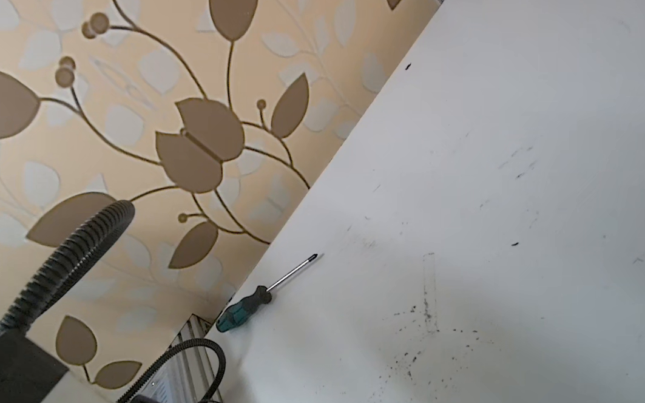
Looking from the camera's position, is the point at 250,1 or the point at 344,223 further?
the point at 250,1

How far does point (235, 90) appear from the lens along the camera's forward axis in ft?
2.237

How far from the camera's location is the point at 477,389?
0.366 metres

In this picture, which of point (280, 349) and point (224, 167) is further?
point (224, 167)

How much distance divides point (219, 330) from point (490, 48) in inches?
21.23

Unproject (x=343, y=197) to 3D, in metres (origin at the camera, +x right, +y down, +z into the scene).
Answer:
(0.026, -0.005, 0.634)

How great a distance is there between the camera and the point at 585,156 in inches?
16.64

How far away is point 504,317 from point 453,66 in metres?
0.363

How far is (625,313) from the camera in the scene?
33.4cm

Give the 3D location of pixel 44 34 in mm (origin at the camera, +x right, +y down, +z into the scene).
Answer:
(-401, -228, 527)

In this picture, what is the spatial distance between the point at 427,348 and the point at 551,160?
0.206 m

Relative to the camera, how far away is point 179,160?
2.185ft

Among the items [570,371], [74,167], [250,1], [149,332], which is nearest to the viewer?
[570,371]

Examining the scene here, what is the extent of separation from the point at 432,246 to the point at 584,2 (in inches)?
12.17

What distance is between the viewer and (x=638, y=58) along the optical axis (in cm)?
44.4

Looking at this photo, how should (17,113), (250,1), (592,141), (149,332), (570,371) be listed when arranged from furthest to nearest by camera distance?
(149,332), (250,1), (17,113), (592,141), (570,371)

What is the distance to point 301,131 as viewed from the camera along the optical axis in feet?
2.498

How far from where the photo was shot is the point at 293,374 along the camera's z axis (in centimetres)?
50.6

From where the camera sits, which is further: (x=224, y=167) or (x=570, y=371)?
(x=224, y=167)

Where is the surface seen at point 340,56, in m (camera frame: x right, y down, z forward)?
(0.025, -0.242, 0.757)

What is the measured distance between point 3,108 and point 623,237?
2.385ft

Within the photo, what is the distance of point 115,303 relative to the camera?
67.8 cm

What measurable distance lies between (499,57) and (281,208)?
407 mm
